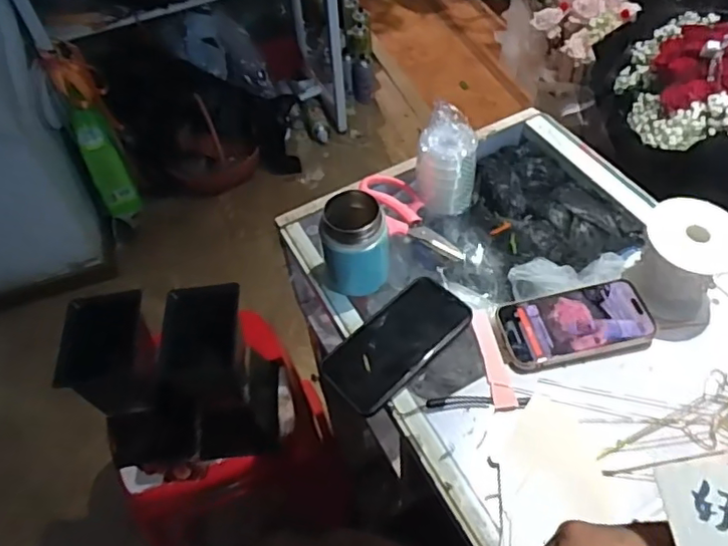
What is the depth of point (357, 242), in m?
0.59
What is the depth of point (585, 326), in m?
0.60
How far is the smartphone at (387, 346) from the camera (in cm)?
60.4
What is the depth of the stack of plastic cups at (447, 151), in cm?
70.0
